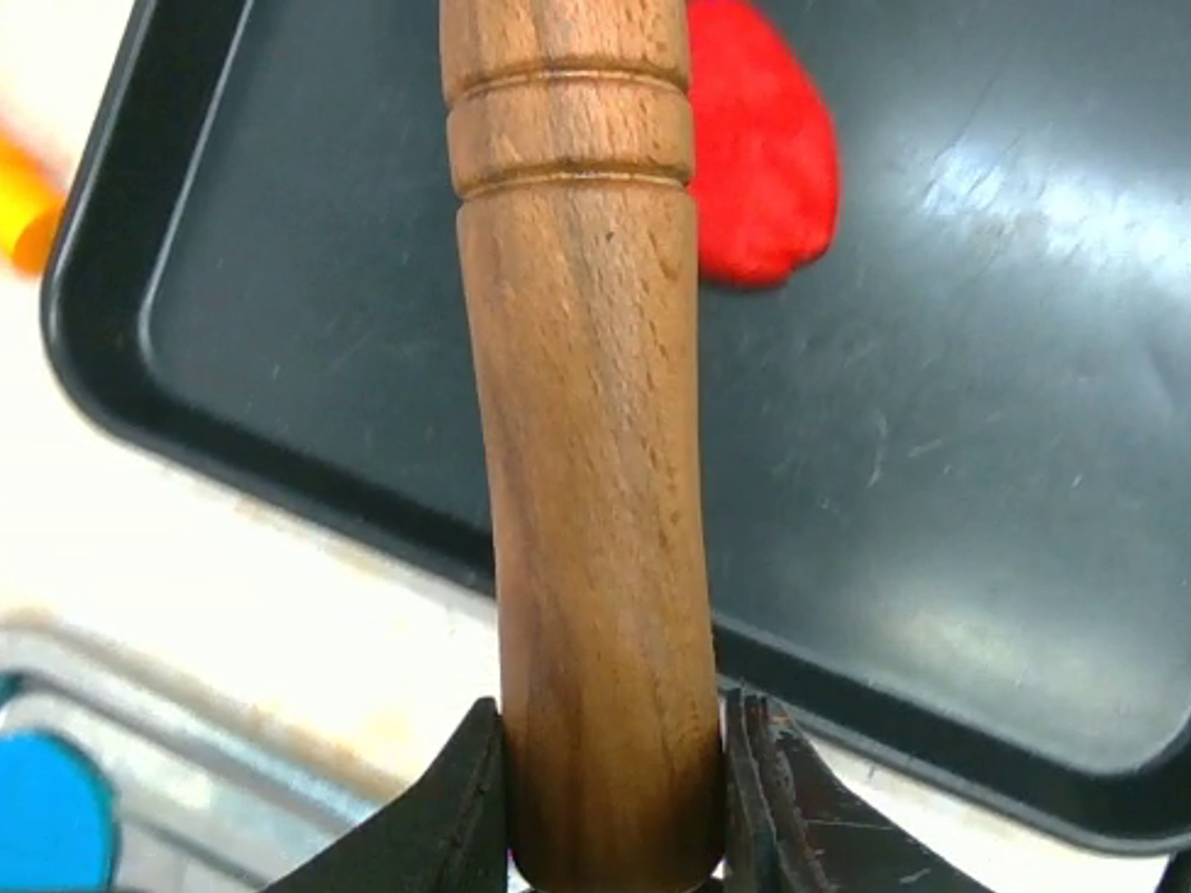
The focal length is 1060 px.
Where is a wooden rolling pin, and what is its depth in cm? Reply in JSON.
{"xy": [564, 71], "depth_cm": 10.9}
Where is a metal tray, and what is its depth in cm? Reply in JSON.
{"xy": [228, 811], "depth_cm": 30.9}
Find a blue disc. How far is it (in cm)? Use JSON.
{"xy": [28, 828], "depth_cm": 31.5}
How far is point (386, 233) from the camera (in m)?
0.297
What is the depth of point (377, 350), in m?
0.298
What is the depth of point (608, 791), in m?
0.123
